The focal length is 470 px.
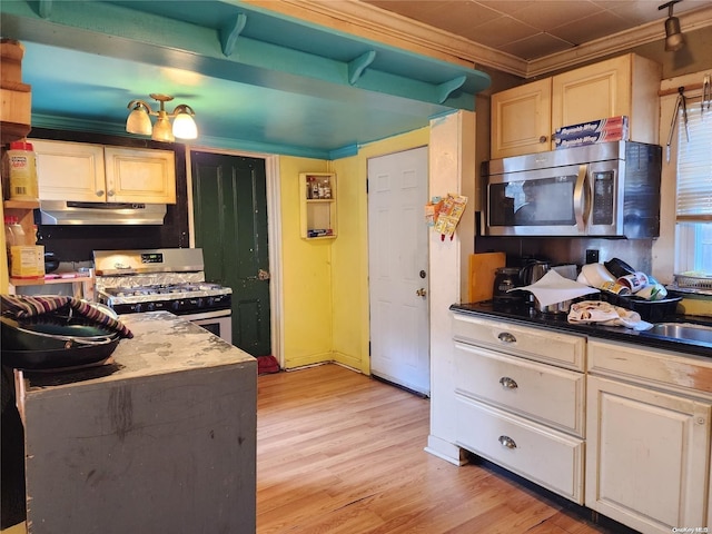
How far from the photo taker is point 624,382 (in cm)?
189

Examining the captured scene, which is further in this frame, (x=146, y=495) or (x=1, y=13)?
(x=1, y=13)

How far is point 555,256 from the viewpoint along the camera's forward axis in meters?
2.82

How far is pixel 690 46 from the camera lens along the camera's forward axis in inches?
89.2

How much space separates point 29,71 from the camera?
2.32m

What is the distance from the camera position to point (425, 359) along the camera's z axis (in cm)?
371

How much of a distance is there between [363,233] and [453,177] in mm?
1736

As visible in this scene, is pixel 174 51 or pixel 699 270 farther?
pixel 699 270

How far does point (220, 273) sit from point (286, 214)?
819 millimetres

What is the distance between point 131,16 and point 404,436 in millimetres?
2657

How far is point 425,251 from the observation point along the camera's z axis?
3.66 metres

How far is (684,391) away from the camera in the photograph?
1718 millimetres

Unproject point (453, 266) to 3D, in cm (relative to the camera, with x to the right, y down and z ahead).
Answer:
(55, 0, 263)

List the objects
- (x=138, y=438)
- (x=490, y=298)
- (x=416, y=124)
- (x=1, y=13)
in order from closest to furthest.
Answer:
1. (x=138, y=438)
2. (x=1, y=13)
3. (x=490, y=298)
4. (x=416, y=124)

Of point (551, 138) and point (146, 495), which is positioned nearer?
point (146, 495)

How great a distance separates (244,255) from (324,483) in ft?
7.83

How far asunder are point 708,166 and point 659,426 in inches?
51.3

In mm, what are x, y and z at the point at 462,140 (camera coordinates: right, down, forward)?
(584, -694, 2568)

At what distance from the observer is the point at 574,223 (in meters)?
2.30

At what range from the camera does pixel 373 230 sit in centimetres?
416

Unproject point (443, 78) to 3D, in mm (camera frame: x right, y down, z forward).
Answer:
(445, -961, 2381)

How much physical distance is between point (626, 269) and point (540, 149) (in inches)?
30.0

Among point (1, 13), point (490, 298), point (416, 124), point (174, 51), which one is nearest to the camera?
point (1, 13)
